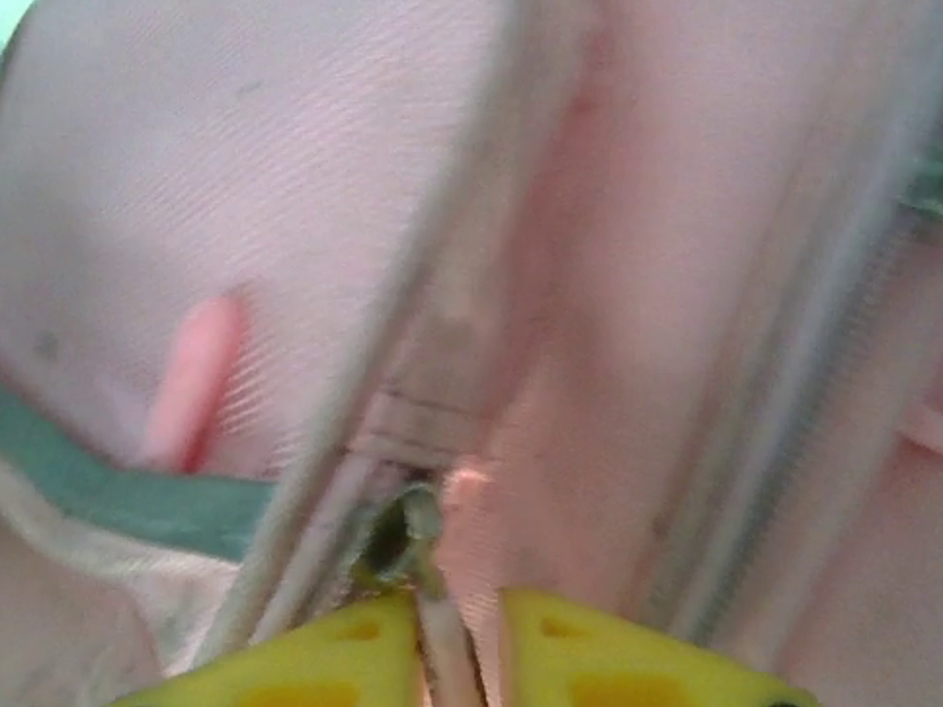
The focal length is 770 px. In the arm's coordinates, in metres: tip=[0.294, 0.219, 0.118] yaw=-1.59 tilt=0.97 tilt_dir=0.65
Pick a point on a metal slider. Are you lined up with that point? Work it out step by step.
Metal slider: at (401, 534)
Going straight down, the gripper lands at: (603, 607)
Error right in the picture ≈ -0.007 m
Error up in the picture ≈ 0.011 m
Picture right, in the arm's axes = (cos(yaw), sin(yaw)) = (cos(-1.59), sin(-1.59)) = (-0.019, -1.000)
Picture up, in the arm's axes = (-sin(yaw), cos(yaw)) = (1.000, -0.019)
Move = error right × picture right + error up × picture up = -0.007 × (-0.019, -1.000) + 0.011 × (1.000, -0.019) = (0.011, 0.007) m
Goal = tip + move = (0.294, 0.219) + (0.011, 0.007) = (0.305, 0.226) m
Length of the move = √(0.011² + 0.007²) = 0.013 m
Lined up (within 0.02 m)? 0.013 < 0.02, so yes
